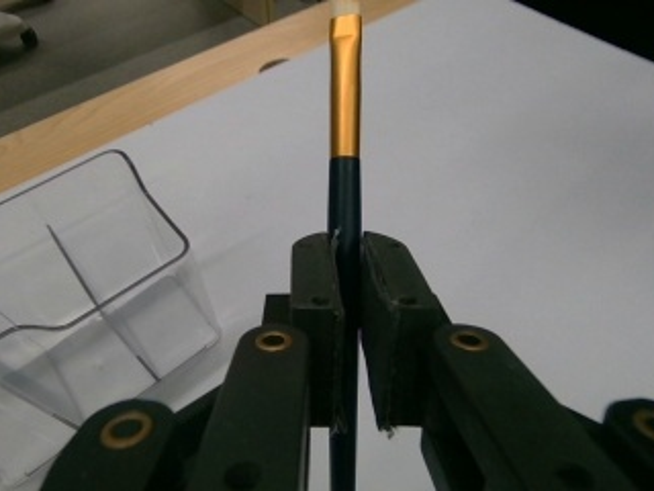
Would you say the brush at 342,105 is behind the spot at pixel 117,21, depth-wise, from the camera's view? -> No
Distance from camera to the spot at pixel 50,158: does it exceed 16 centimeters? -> Yes
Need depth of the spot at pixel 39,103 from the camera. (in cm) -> 127.9 centimeters
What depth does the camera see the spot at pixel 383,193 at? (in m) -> 0.315 meters
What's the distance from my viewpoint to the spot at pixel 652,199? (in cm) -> 31.9 centimeters
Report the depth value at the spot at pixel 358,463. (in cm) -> 21.1 centimeters
